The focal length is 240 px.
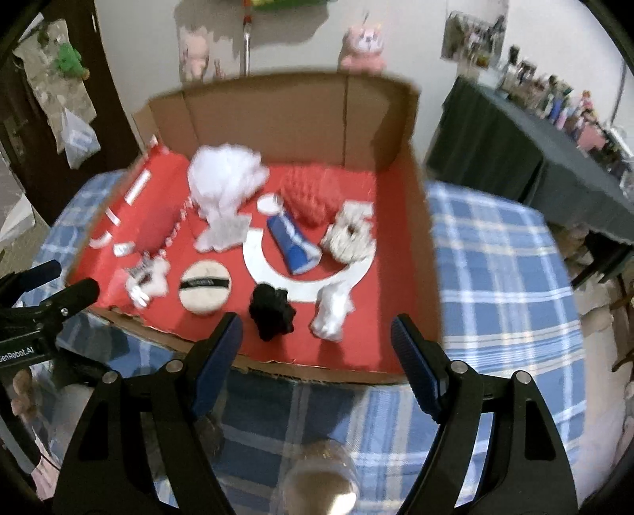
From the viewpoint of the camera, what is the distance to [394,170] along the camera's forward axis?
0.932ft

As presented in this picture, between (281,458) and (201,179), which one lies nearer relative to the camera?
(281,458)

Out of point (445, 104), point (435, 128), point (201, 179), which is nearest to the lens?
point (201, 179)

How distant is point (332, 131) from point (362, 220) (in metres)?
0.117

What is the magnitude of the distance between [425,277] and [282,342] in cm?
12.3

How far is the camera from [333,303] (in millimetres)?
186

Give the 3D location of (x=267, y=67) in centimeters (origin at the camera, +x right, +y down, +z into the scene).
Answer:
(-21.4, -83.2, 85.1)

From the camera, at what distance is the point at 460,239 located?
0.823 feet

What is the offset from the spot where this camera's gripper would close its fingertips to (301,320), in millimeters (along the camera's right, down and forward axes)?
(-12, 21, 74)

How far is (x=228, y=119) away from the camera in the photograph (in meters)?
0.270

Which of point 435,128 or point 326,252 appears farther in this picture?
point 435,128

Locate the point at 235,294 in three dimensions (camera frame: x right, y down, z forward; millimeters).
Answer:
(-74, 39, 217)

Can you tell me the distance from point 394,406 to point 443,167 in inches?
44.02

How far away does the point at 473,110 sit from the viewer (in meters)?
0.659

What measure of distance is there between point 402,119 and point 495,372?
0.285 metres

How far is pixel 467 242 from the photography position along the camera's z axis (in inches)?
9.76

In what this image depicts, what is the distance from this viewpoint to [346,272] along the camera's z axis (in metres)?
0.229

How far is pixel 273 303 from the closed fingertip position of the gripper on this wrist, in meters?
0.063

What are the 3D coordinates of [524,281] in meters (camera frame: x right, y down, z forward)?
(0.250, 0.034, 0.211)

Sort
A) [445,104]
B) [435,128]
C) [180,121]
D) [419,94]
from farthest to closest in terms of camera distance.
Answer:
[435,128] → [445,104] → [180,121] → [419,94]

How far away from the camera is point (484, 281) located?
218 mm

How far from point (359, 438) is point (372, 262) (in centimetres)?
16.2

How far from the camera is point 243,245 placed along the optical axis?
0.813 feet

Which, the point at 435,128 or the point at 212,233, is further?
the point at 435,128

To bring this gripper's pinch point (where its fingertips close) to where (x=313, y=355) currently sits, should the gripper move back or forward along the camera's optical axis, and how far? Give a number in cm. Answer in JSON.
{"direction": "forward", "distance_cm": 5.5}

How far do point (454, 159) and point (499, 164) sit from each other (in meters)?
0.349

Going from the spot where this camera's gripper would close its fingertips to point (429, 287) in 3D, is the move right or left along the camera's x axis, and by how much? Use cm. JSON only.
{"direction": "right", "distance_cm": 7.7}
